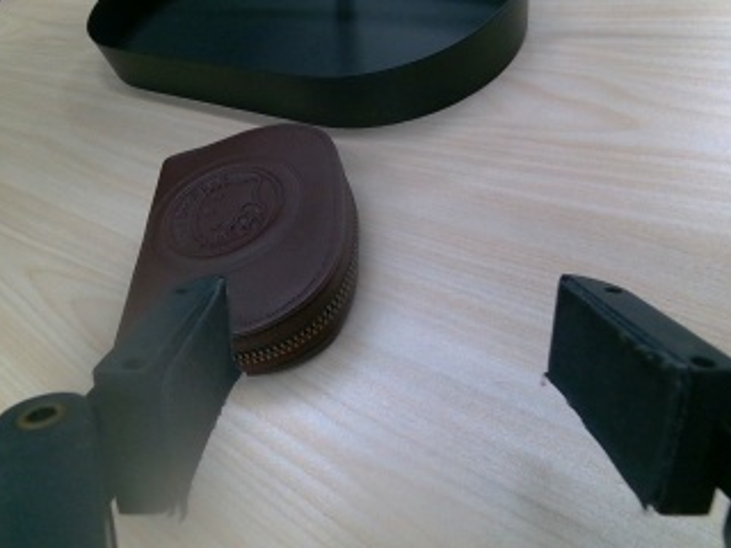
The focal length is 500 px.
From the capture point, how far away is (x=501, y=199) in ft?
0.649

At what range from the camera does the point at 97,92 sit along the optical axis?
32.6 cm

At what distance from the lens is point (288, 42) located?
0.302m

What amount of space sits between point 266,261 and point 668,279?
0.435ft

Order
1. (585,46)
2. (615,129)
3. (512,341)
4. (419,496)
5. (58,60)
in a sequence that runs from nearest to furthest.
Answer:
(419,496), (512,341), (615,129), (585,46), (58,60)

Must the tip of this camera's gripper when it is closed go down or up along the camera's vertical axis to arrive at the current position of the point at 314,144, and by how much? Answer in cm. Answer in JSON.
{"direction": "up", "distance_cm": 5.9}

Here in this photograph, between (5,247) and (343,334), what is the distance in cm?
19.8

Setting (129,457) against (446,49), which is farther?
(446,49)

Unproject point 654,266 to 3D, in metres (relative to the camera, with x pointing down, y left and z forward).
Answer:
(-0.003, -0.096, 0.168)

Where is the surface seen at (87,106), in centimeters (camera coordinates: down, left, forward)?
(-11.0, 18.2, 31.8)

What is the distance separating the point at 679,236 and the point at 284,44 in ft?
0.789

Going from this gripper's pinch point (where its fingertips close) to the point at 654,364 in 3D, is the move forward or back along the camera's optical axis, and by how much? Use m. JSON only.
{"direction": "back", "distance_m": 0.041}

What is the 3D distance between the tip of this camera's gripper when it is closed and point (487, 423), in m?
0.063

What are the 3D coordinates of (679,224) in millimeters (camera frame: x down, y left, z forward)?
(-17, -109, 175)

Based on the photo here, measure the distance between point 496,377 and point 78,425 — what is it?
0.411 feet

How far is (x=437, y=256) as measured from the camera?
0.620ft

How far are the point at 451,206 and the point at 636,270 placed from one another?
70 millimetres

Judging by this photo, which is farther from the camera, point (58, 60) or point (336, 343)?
point (58, 60)

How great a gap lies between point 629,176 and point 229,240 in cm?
15.2

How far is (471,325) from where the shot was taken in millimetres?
170

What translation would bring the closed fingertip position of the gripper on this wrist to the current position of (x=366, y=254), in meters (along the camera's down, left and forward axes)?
(-0.014, 0.005, 0.084)

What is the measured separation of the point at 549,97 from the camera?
22.5 cm

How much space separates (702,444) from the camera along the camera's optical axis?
7.0cm

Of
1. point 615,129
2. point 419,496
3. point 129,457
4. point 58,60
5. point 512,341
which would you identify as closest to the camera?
point 129,457

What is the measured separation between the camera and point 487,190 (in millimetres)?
202

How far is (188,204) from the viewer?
197mm

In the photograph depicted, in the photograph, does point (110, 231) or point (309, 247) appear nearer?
point (309, 247)
